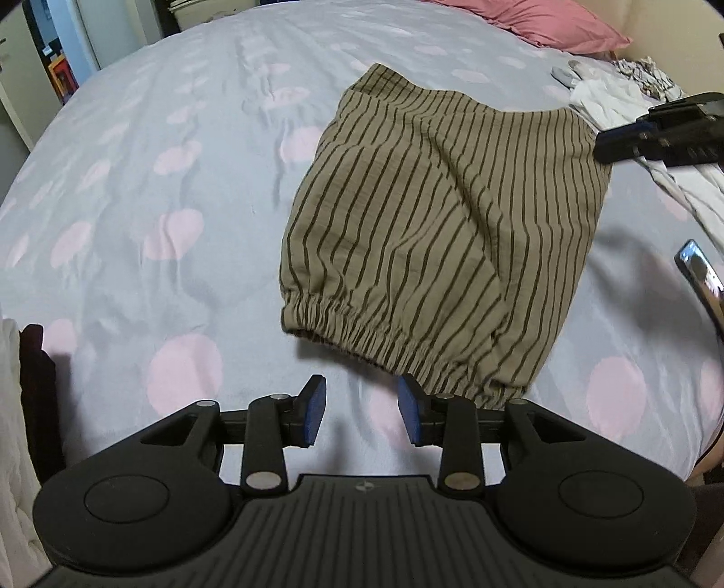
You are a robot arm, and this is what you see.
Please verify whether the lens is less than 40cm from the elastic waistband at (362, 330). Yep.
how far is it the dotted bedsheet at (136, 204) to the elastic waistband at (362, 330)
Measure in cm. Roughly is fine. That's roughly 36cm.
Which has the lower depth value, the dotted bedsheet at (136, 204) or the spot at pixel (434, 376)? The spot at pixel (434, 376) is nearer.
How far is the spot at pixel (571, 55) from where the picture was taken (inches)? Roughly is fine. Roughly 25in from the viewpoint.
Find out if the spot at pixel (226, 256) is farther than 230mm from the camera Yep.
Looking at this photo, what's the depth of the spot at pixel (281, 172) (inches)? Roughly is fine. Around 14in.
